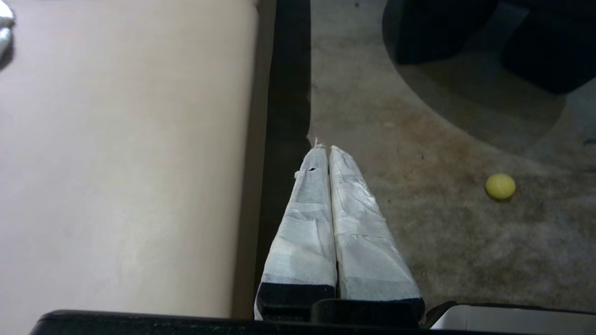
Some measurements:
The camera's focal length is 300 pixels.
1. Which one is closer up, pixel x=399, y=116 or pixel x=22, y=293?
pixel x=22, y=293
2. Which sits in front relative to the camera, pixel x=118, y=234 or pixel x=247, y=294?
pixel x=118, y=234
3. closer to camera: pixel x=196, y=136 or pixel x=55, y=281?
pixel x=55, y=281
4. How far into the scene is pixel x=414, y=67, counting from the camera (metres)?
~1.036 m
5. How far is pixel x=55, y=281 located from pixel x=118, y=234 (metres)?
~0.067 m
